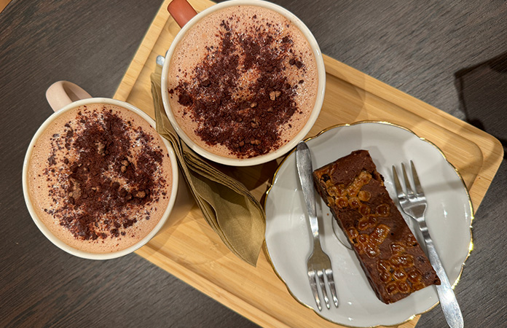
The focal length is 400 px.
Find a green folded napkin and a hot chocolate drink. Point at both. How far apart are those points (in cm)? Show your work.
Green folded napkin: pixel (215, 192), depth ≈ 31.6 cm
Hot chocolate drink: pixel (242, 81), depth ≈ 29.1 cm
Gap across the image ≈ 8.4 cm
Depth gap = 31.6 - 29.1 = 2.5 cm
Distance = √(gap across the image² + depth gap²) = √(8.4² + 2.5²) = 8.8 cm
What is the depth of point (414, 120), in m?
0.36
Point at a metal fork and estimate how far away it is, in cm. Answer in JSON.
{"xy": [317, 254], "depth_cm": 34.6}
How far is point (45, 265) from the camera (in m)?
0.43
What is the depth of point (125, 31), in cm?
42.9
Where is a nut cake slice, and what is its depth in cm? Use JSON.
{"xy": [374, 227], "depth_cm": 33.3}
